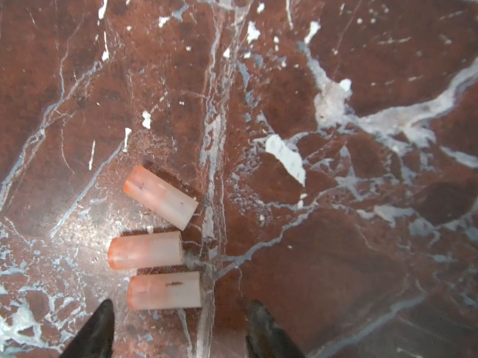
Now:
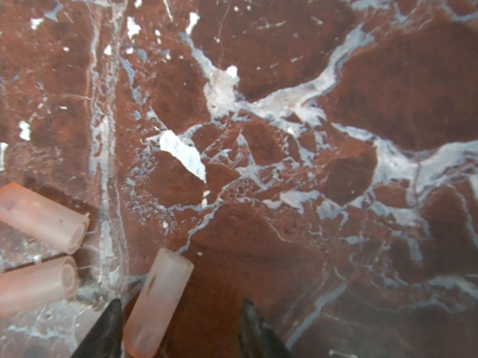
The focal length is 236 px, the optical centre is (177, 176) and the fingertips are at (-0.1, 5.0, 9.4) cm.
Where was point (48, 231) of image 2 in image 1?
[169, 210]
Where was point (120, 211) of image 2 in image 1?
[223, 200]
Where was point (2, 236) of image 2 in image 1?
[123, 206]
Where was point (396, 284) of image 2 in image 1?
[476, 304]
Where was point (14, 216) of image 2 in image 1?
[144, 194]
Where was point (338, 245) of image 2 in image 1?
[424, 261]
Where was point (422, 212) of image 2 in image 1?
out of view
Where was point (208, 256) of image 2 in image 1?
[297, 250]
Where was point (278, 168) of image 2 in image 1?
[377, 182]
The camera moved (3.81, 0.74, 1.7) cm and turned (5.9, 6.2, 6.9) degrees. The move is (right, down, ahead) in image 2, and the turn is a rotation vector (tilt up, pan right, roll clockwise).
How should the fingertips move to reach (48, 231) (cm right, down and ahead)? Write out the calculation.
In image 1: (169, 210)
Lens distortion: small
With the camera's turn undone = (169, 210) rotated by (-5.9, -6.2, -6.9) degrees = (149, 238)
Parallax in x = 149 - 48 = 101 px
Pixels from centre = 149 - 177 = -28 px
Depth = (focal length · move right - pixels from centre · move ahead) / parallax = (236 · 3.81 - (-28) · 1.7) / 101 = (899.16 - (-47.6)) / 101 = 946.76 / 101 = 9.4 cm
Right of the camera ≈ -5.1 cm
Down from the camera ≈ 2.0 cm
From the fingertips = (right, down, depth) - fingertips = (-5.1, 2.0, 9.4) - (-0.1, 5.0, 9.4) = (-5.0, -3.0, 0.0) cm
Between the fingers? no
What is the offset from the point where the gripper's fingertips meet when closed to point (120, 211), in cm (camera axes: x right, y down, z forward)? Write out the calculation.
In image 1: (223, 200)
Lens distortion: small
With the camera's turn undone = (223, 200) rotated by (-5.9, -6.2, -6.9) degrees = (201, 220)
Parallax in x = 201 - 120 = 81 px
Pixels from centre = 201 - 177 = 24 px
Depth = (focal length · move right - pixels from centre · move ahead) / parallax = (236 · 3.81 - 24 · 1.7) / 81 = (899.16 - 40.8) / 81 = 858.36 / 81 = 10.6 cm
Right of the camera = (x - centre x) · depth / focal length = (120 - 177) · 10.6 / 236 = -2.6 cm
Down from the camera = (y - centre y) · depth / focal length = (211 - 176) · 10.6 / 236 = 1.6 cm
From the fingertips = (right, down, depth) - fingertips = (-2.6, 1.6, 10.6) - (-0.1, 5.0, 9.4) = (-2.5, -3.4, 1.2) cm
Between the fingers? no
